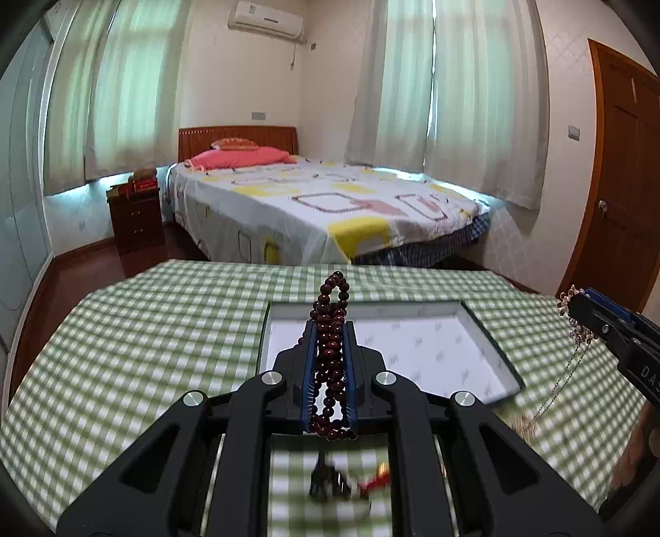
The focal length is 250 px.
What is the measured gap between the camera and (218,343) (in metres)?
0.33

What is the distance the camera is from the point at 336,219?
65.2cm

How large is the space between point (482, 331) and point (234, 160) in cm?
203.0

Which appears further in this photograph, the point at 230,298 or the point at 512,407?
the point at 230,298

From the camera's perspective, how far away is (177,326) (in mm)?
341

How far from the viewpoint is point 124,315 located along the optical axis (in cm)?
33.8

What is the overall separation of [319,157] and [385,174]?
104.0 centimetres

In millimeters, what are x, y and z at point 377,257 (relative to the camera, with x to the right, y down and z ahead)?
(133, -27, 706)

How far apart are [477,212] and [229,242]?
1.40 m

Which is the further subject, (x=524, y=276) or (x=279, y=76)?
(x=279, y=76)

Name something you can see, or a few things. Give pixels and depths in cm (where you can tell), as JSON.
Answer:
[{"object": "shallow green-walled tray", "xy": [453, 348], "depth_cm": 34.7}, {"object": "dark red bead bracelet", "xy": [330, 343]}]

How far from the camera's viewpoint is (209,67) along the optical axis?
1702 mm

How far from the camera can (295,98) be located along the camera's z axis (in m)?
2.53

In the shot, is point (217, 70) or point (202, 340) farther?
point (217, 70)

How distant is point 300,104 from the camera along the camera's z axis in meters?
2.53

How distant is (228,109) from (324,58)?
3.880 ft

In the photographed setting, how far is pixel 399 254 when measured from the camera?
0.77 metres

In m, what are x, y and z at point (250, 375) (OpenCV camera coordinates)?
(-0.099, 0.135, 0.286)
